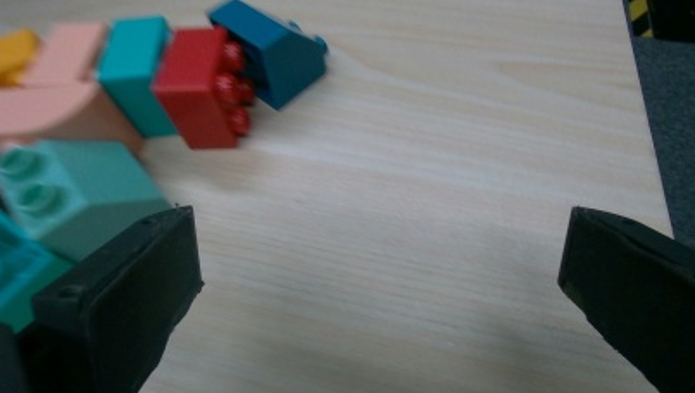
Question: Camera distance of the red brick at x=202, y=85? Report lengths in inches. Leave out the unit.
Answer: 4.7

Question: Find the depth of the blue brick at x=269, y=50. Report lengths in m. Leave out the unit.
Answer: 0.131

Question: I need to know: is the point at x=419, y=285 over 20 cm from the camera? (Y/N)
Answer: N

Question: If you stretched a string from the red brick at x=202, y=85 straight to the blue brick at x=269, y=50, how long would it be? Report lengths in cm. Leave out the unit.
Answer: 2.7

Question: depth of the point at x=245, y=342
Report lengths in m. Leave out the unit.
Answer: 0.110

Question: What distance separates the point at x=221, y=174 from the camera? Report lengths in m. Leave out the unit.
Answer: 0.140

